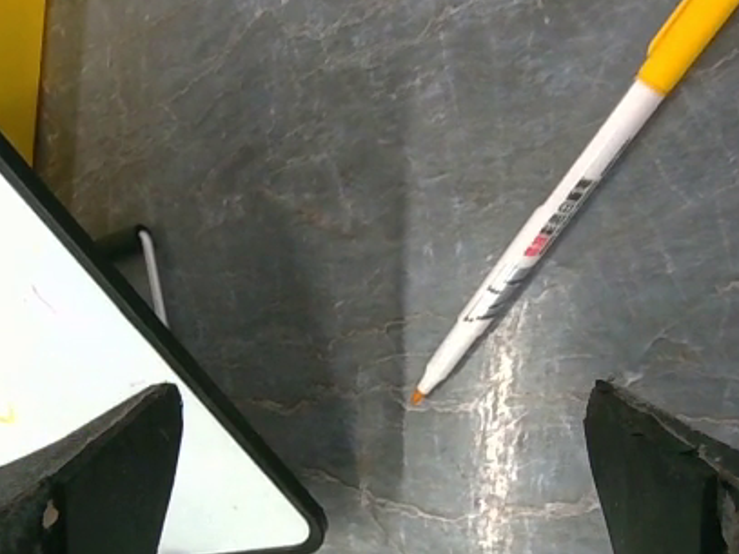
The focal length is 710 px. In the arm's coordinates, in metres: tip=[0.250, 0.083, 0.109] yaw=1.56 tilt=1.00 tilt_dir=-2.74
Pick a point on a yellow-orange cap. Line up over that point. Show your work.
Yellow-orange cap: at (701, 19)
Where the gripper would land: (541, 368)
Error right in the picture ≈ 0.051 m
Error up in the picture ≈ 0.101 m
Picture right, in the arm's axes = (cos(yaw), sin(yaw)) = (cos(1.56), sin(1.56)) = (0.011, 1.000)
Picture up, in the arm's axes = (-sin(yaw), cos(yaw)) = (-1.000, 0.011)
Move = error right × picture right + error up × picture up = 0.051 × (0.011, 1.000) + 0.101 × (-1.000, 0.011) = (-0.100, 0.052) m
Target = tip + move = (0.250, 0.083) + (-0.100, 0.052) = (0.150, 0.135) m
Length of the move = √((-0.100)² + 0.052²) = 0.113 m
Lined up already (within 0.02 m)? 0.113 ≥ 0.02, so no
